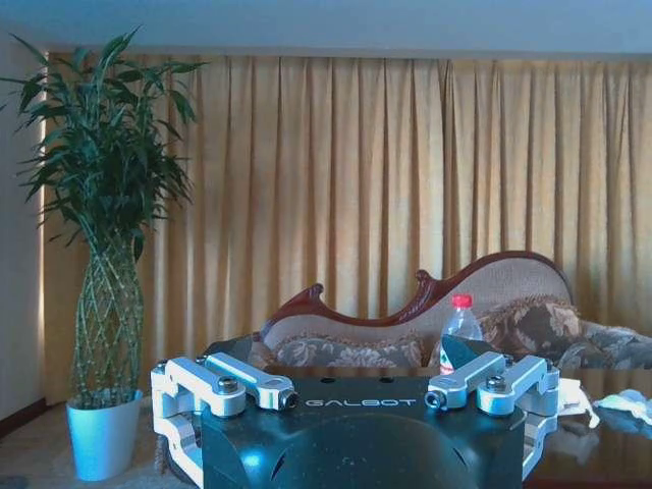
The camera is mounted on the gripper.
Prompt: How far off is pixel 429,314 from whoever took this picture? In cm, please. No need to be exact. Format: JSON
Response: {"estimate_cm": 211}

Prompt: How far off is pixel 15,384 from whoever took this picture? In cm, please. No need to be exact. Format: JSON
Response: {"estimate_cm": 240}

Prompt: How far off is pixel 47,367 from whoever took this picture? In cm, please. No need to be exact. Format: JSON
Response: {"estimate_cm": 261}

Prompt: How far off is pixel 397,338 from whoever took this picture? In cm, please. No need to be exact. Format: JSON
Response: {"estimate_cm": 195}

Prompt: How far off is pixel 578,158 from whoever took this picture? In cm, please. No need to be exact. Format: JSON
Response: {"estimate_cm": 271}

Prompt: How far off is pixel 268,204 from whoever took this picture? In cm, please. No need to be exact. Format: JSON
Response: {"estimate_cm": 267}

